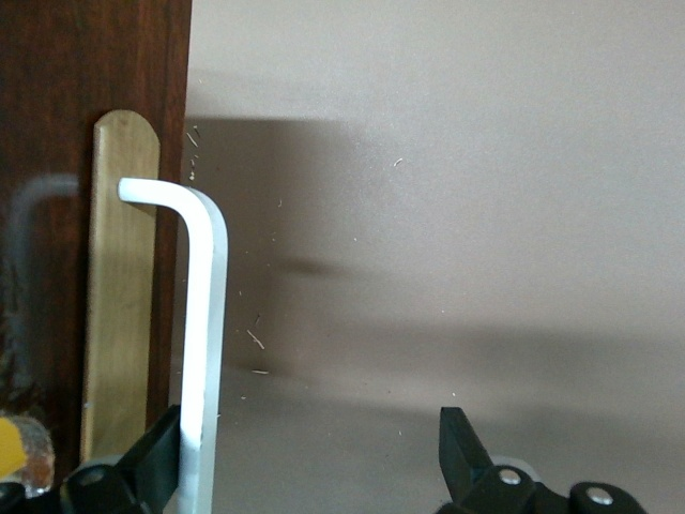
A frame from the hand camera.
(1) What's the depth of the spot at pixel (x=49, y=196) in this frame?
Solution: Approximately 130 mm
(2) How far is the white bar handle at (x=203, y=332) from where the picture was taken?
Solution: Approximately 126 mm
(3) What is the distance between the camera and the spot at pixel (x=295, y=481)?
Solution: Approximately 285 mm
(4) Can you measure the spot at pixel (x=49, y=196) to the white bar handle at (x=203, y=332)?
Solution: Approximately 66 mm
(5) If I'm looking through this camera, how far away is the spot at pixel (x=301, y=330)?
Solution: Approximately 277 mm
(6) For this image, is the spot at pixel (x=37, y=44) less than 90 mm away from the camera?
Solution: No
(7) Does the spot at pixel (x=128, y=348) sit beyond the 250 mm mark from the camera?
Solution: No
